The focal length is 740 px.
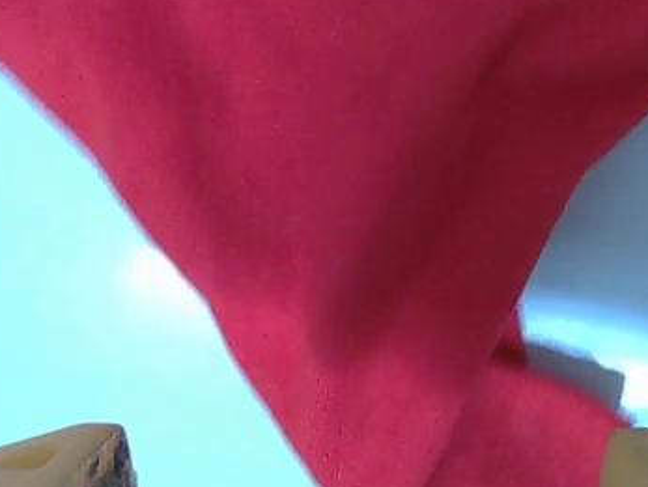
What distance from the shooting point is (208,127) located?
0.469 ft

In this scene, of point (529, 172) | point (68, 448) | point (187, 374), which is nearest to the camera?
point (68, 448)

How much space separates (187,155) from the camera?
0.478ft

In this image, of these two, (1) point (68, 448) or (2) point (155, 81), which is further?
(2) point (155, 81)

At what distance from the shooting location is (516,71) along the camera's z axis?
123mm

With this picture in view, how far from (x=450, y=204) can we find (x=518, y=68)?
0.027m

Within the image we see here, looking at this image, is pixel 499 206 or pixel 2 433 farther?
pixel 2 433

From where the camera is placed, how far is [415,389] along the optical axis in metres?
0.142

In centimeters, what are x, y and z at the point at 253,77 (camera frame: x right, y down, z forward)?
(-1.3, -3.1, 13.8)

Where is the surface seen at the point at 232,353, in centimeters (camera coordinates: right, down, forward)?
(-1.9, 2.3, 15.5)

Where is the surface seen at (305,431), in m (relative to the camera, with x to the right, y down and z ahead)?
(-0.004, 0.038, 0.150)

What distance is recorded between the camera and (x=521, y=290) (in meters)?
0.132

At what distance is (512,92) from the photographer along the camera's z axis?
125mm

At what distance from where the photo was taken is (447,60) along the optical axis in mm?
124

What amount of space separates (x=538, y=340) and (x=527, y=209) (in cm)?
2.7

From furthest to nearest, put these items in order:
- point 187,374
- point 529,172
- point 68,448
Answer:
point 187,374, point 529,172, point 68,448

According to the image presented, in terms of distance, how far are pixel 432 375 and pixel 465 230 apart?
0.095 ft

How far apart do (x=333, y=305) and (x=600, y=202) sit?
0.052 metres

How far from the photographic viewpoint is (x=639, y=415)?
13.6 cm

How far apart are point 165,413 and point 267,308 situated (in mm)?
43

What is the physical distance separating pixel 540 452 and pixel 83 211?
109 millimetres

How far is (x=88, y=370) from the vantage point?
0.580 feet

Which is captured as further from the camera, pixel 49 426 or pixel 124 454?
pixel 49 426
